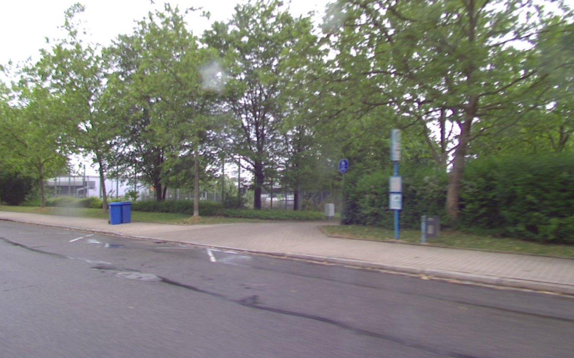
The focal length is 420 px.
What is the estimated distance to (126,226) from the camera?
19.7 meters

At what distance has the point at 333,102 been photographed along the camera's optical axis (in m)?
16.7

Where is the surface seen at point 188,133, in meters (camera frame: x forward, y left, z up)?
(20.32, 4.83, 2.16)

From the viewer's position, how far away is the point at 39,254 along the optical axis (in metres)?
10.2

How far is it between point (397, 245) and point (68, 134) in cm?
2140

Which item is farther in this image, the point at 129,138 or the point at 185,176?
the point at 129,138

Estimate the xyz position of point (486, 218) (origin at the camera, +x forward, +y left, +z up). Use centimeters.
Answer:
(1371, -635, -121)

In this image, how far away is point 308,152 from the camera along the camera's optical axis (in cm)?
2547

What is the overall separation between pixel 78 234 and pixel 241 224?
695cm

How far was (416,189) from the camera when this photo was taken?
1488cm

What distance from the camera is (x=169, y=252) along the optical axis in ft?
37.1

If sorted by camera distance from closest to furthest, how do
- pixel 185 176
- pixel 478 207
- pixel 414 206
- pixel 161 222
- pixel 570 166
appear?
pixel 570 166
pixel 478 207
pixel 414 206
pixel 161 222
pixel 185 176

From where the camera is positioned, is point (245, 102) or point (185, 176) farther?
point (245, 102)

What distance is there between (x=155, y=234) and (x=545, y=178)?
13.5 meters

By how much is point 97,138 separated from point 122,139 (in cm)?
310

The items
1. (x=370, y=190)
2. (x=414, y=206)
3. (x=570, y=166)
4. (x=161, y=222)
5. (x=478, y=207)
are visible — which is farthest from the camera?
(x=161, y=222)

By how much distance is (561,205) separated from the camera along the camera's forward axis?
11.3 metres

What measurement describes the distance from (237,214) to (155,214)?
5893mm

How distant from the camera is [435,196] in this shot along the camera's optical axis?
14338mm

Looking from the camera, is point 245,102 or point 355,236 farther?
point 245,102

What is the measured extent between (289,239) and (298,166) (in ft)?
46.9

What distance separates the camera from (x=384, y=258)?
402 inches

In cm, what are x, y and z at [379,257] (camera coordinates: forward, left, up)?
(1027, -223, -185)
